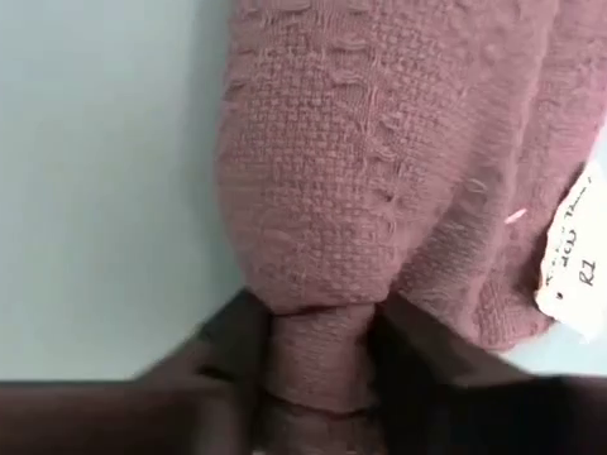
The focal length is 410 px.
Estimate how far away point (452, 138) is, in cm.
9.1
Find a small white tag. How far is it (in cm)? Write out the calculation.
Pixel: (584, 229)
Edges: (568, 325), (592, 162)
Span in the image = √((592 - 568)² + (325 - 162)²) = 165 px
Actual span ≈ 4.8 cm
Depth = focal length × actual span / span in the image = 410 × 4.8 / 165 = 11.9 cm
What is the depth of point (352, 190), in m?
0.080
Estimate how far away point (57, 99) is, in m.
0.084
